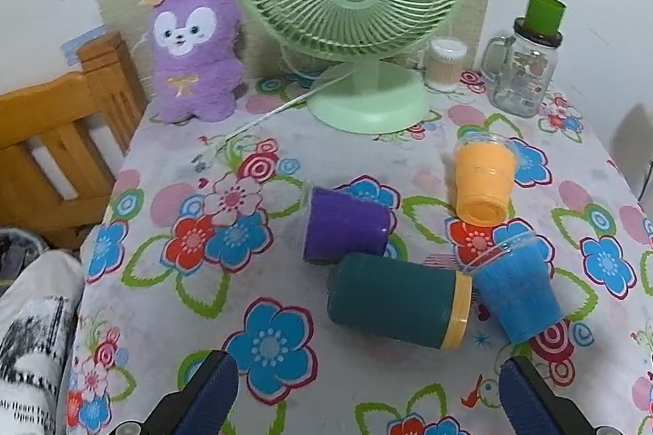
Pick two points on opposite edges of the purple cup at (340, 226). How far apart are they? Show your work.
Actual size ≈ 7.2 cm
Opposite edges: (307, 223), (389, 232)
Size in pixels = √((389 − 307)² + (232 − 223)²) = 82 px
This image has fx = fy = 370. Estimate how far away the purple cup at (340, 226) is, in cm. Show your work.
Depth = focal length × actual size ÷ size in pixels = 370 × 7.2 ÷ 82 = 32.5 cm
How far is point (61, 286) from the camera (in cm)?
47.0
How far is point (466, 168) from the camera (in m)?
0.368
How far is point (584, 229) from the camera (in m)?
0.396
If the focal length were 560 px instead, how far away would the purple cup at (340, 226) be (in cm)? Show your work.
Depth = focal length × actual size ÷ size in pixels = 560 × 7.2 ÷ 82 = 49.2 cm
